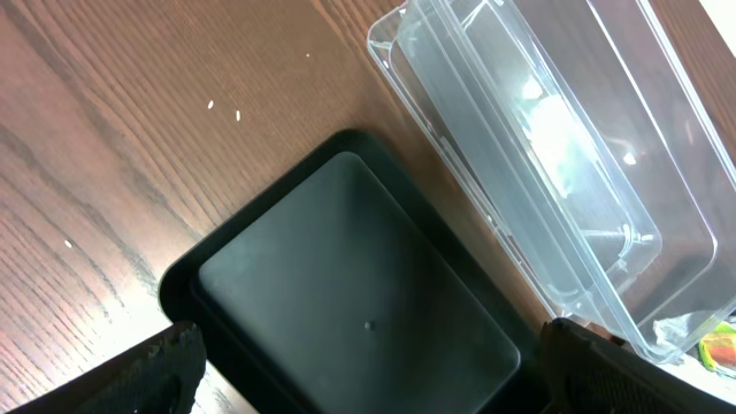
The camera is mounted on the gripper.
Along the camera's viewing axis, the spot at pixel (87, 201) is 27.0 centimetres out.
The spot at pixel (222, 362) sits 28.1 centimetres from the camera.
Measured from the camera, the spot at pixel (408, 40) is 31.8 centimetres away.
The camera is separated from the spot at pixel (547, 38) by 35.6 centimetres.
